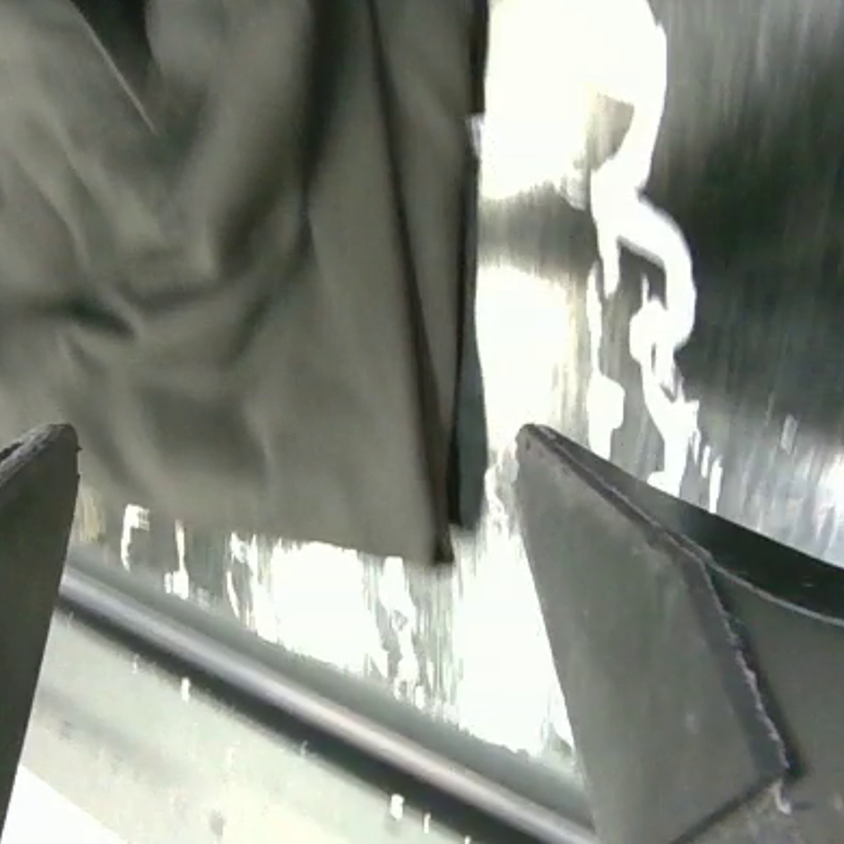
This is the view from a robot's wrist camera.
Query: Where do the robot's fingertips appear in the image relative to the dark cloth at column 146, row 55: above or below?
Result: Below.
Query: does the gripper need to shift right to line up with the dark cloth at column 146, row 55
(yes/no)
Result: No.
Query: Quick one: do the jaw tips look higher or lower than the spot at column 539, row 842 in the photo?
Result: Higher.
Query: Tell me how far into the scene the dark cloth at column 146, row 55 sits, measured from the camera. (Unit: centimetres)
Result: Approx. 17.0 cm.
